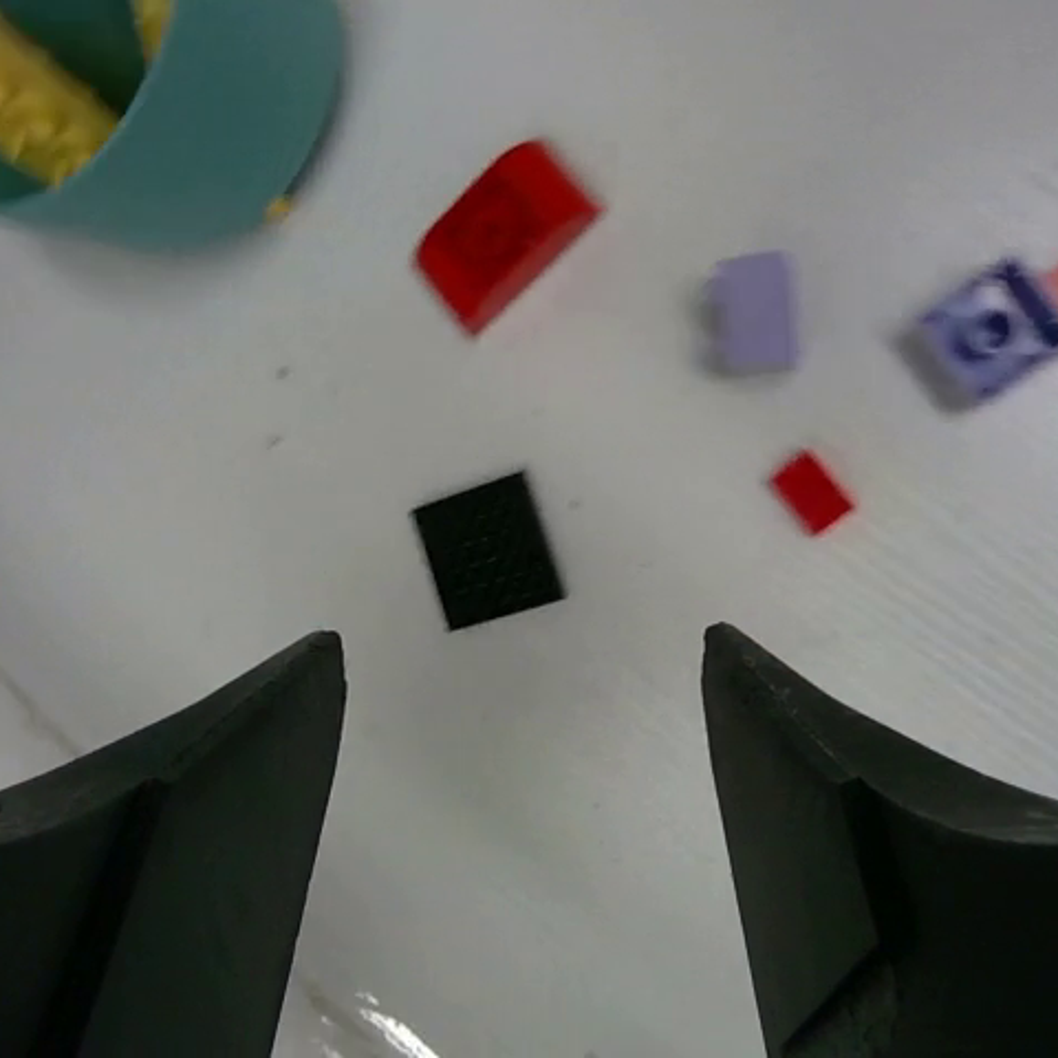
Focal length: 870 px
**To tow the black tile located at column 483, row 534 over to the lavender brick located at column 752, row 287, which way should the robot drag it, left or right?**
Right

**Putting the black tile located at column 483, row 534 into the spot the lavender brick located at column 752, row 287 currently occupies means moving it which way in the image, right or left?**
Right

